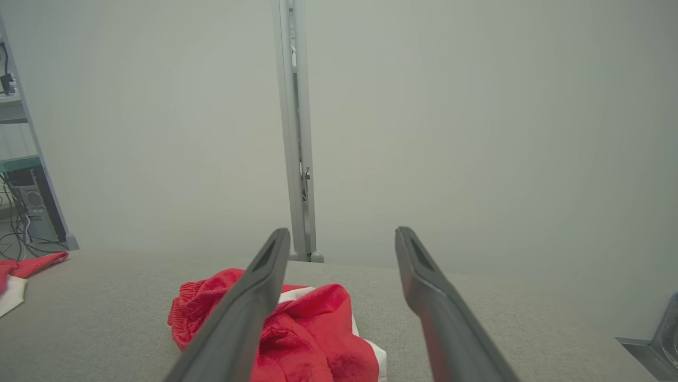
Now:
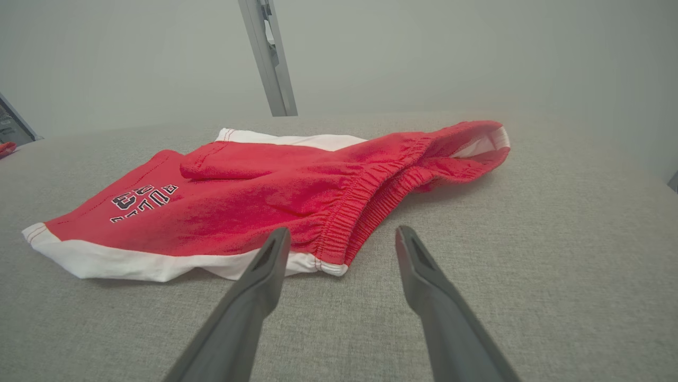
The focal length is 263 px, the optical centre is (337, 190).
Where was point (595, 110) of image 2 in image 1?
[576, 270]
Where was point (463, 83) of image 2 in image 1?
[459, 239]
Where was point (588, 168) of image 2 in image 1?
[571, 348]
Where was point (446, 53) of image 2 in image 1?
[443, 215]
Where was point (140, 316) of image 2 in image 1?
out of view
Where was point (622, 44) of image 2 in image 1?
[586, 219]
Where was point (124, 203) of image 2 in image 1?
hidden
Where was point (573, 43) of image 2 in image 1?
[545, 217]
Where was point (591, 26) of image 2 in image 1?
[557, 205]
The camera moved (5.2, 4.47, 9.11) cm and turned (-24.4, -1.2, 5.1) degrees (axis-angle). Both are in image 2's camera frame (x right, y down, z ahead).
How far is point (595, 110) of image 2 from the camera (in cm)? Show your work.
Match in image 1: (576, 270)
Lens distortion: too large to triangulate
Depth by eye ≈ 56.4 cm
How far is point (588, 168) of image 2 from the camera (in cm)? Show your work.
Match in image 1: (571, 348)
Lens distortion: too large to triangulate
Depth by eye ≈ 23.7 cm
